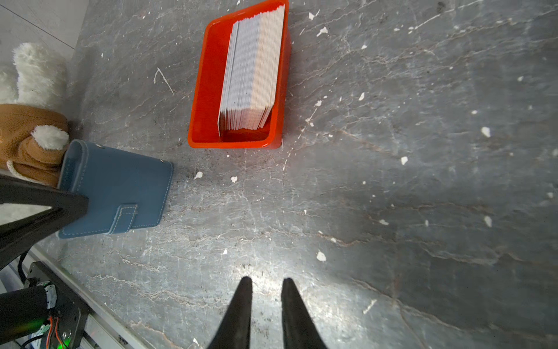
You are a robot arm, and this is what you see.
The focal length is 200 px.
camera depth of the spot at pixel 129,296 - 255 millimetres
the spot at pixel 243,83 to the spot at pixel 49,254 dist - 480 millimetres
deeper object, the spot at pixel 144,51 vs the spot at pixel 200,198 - The spot at pixel 144,51
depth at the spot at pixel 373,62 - 173 millimetres
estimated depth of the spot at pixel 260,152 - 206 millimetres
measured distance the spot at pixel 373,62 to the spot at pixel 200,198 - 218 millimetres
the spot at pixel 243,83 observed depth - 171 millimetres
